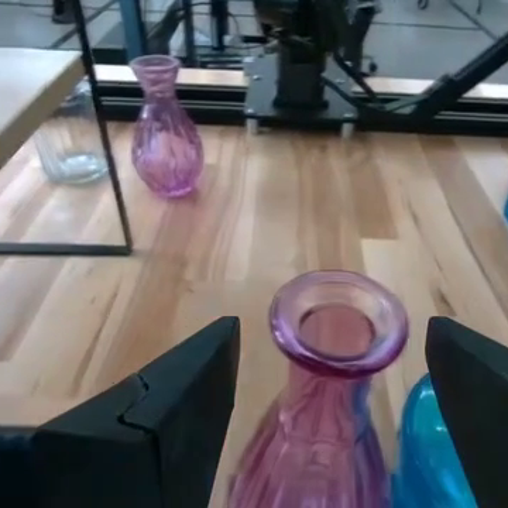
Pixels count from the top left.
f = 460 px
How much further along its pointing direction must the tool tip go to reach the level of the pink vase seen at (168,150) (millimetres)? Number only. 292
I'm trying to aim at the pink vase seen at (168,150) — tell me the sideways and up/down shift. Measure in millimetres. left 119 and up 10
